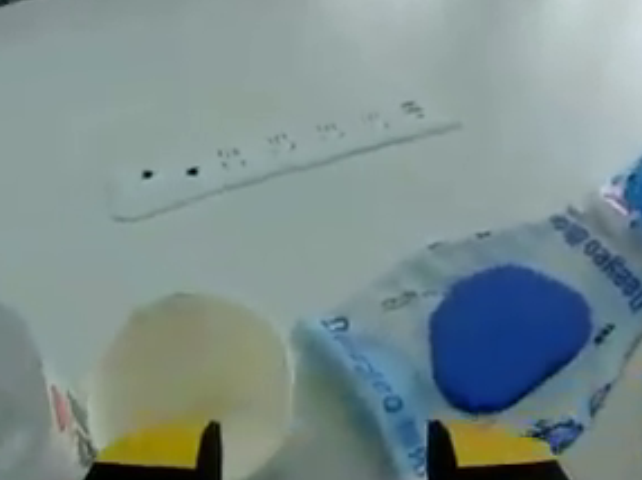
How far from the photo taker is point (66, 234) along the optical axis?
29.9 centimetres

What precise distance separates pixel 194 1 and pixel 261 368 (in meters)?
0.531

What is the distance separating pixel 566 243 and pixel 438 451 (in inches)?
9.20

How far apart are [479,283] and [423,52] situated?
0.280 metres

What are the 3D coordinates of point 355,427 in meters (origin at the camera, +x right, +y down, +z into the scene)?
(0.016, 0.092, 0.219)

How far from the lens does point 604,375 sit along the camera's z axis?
0.725 ft

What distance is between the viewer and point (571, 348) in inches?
8.75

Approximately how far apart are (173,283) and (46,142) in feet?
0.689

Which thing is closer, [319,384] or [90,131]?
[319,384]

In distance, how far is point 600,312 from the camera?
0.792 feet

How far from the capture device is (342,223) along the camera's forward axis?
300 mm

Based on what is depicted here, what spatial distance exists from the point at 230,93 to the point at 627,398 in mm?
376

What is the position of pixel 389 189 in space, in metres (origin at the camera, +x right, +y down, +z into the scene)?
(0.046, -0.034, 0.318)

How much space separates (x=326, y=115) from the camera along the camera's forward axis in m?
0.369

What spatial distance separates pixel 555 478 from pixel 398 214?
0.235 meters

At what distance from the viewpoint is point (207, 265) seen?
28.2cm

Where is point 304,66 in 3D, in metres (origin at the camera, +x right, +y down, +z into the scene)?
(-0.017, -0.160, 0.419)

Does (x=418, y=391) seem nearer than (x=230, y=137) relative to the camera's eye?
Yes

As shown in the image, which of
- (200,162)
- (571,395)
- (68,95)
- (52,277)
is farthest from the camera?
(68,95)

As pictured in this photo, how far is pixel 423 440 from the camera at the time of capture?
0.663 feet

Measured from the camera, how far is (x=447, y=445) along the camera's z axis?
94mm

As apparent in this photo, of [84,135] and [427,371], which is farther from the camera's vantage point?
[84,135]

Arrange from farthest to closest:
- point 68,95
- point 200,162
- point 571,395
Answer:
point 68,95 → point 200,162 → point 571,395
